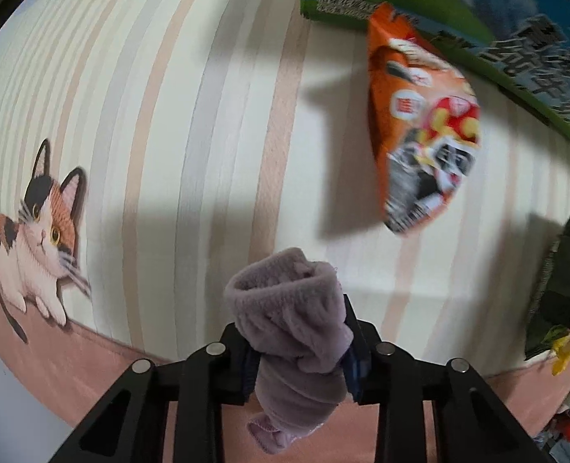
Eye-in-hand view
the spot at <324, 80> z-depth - 11.9 cm
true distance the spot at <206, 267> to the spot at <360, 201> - 8.8 cm
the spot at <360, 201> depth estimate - 12.4 cm
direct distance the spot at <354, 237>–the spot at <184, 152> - 10.1 cm
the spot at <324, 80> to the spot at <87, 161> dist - 16.2 cm
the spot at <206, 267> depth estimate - 13.0 cm
